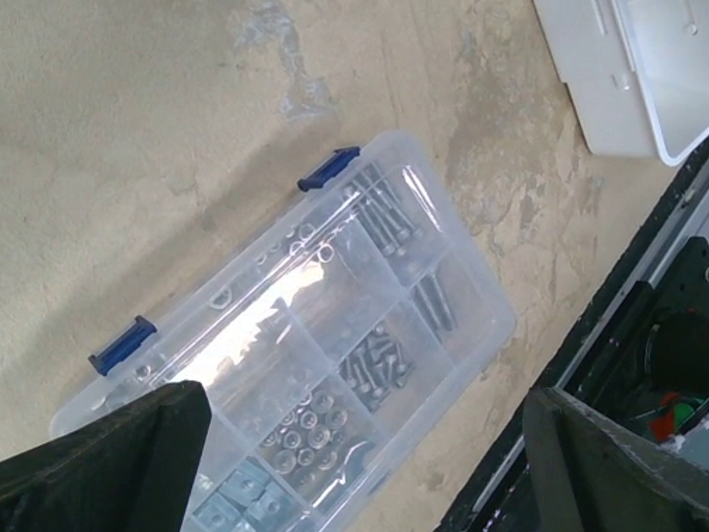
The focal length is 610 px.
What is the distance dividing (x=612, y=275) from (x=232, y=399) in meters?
0.314

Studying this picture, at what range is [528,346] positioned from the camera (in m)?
0.408

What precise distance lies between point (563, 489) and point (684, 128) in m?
0.361

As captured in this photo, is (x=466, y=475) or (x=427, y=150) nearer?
(x=427, y=150)

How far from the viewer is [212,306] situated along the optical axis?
25.1cm

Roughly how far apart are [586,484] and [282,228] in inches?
7.54

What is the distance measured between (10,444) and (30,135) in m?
0.126

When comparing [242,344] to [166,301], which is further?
[166,301]

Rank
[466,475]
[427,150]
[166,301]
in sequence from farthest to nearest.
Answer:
[466,475], [427,150], [166,301]

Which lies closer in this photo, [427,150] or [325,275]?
[325,275]

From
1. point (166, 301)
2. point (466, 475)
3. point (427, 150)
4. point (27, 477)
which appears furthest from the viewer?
point (466, 475)

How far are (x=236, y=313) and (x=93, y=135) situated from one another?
96 millimetres

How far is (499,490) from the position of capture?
0.404 metres

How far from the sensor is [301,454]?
0.302 metres

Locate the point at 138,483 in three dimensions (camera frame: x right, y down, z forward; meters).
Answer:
(-0.039, 0.039, 0.110)

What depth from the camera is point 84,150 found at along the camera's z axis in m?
0.262

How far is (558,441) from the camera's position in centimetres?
11.8

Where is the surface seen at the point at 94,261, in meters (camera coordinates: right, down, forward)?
(-0.111, -0.002, 0.267)

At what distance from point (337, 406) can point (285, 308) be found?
58 mm

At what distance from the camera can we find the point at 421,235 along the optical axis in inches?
12.00

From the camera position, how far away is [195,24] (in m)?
0.281

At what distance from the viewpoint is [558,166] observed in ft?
1.337

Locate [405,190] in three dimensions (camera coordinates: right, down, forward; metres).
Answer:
(0.025, -0.037, 0.296)
